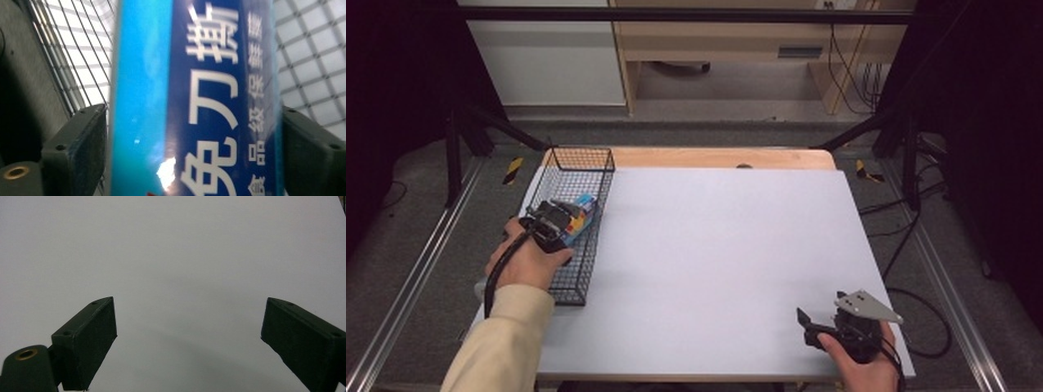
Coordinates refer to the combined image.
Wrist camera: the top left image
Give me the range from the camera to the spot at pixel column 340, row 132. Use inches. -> 5.7 in.
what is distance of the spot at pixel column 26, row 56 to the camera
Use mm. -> 1178 mm.
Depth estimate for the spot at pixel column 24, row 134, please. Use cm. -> 114.0 cm.
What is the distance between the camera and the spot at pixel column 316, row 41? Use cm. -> 14.3 cm.
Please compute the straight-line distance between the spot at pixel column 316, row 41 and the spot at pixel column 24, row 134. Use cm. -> 129.9 cm.
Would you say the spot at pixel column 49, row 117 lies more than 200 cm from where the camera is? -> No.
